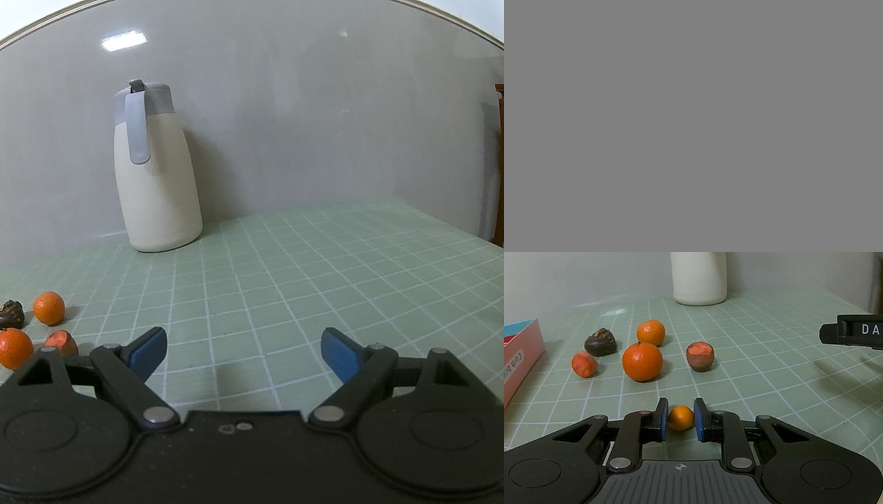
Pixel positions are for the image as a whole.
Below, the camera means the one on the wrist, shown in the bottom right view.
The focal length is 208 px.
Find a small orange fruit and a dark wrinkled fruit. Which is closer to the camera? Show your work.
Small orange fruit: pixel (680, 418), depth ≈ 14.1 cm
Dark wrinkled fruit: pixel (600, 342), depth ≈ 25.8 cm
Comparison: 14.1 < 25.8
Closer to the camera: small orange fruit
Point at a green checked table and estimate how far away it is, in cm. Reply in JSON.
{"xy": [764, 372], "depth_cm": 20.9}
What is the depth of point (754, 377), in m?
0.204
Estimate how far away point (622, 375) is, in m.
0.224
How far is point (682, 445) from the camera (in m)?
0.137
